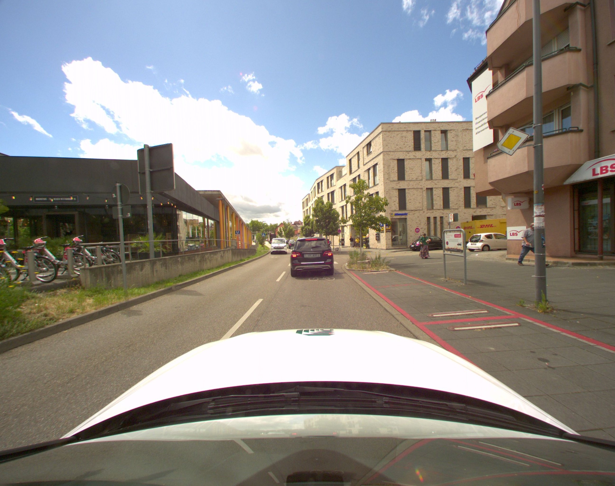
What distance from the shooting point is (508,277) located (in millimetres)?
7073

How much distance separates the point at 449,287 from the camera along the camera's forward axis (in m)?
6.48

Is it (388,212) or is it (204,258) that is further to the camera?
(388,212)

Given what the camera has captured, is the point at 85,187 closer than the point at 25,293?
No

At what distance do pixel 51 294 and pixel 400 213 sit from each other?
27076 mm

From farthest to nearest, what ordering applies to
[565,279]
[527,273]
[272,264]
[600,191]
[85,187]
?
[272,264]
[85,187]
[600,191]
[527,273]
[565,279]

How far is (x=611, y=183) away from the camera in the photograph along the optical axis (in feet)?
25.8

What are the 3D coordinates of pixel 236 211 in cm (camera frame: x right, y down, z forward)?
(-1229, -482, 3744)

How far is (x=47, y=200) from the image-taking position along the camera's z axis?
40.3ft

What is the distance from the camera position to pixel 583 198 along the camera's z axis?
8.91m

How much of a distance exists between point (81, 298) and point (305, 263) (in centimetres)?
647

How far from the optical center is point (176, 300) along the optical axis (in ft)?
20.4

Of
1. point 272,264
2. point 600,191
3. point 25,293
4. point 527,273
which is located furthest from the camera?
point 272,264

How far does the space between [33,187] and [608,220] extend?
21674 mm

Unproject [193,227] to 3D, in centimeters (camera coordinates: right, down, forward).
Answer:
(-908, -107, 1764)

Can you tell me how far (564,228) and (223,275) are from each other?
1429 cm

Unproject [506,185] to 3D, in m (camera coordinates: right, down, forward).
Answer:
(8.54, -2.44, 10.07)

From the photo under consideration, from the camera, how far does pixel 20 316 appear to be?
3.89 metres

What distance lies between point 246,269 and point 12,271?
351 inches

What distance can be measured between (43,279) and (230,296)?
4.51 meters

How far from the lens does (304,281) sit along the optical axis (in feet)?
28.7

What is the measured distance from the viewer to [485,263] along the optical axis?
1027 cm

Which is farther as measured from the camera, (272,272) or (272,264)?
(272,264)
